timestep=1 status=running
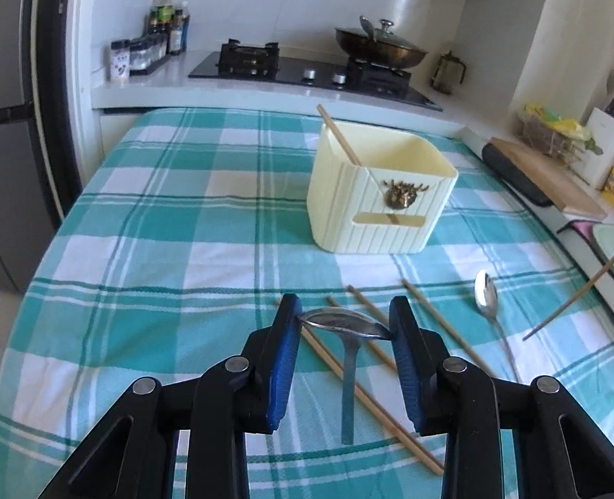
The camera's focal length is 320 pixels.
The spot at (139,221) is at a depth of 14.8 inches.
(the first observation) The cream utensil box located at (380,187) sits 13.0 inches from the camera.
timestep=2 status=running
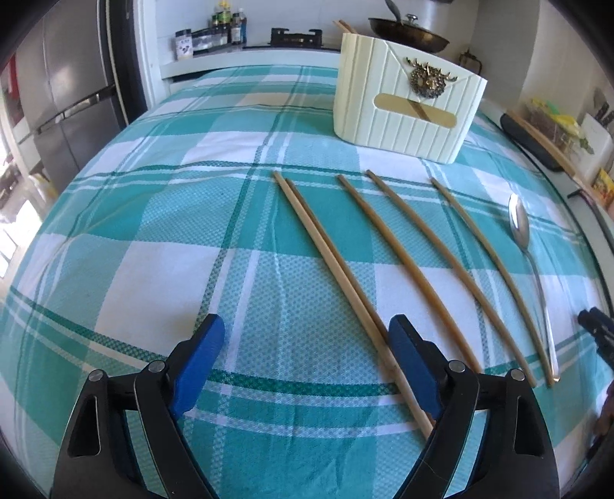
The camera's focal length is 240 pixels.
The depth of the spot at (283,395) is 3.9 inches.
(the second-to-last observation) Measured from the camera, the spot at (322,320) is 4.8 inches away.
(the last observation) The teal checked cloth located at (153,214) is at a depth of 6.3 inches.
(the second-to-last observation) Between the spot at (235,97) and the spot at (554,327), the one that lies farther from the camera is the spot at (235,97).
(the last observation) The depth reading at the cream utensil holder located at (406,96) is 7.1 inches.
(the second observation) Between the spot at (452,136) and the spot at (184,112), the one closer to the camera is the spot at (452,136).
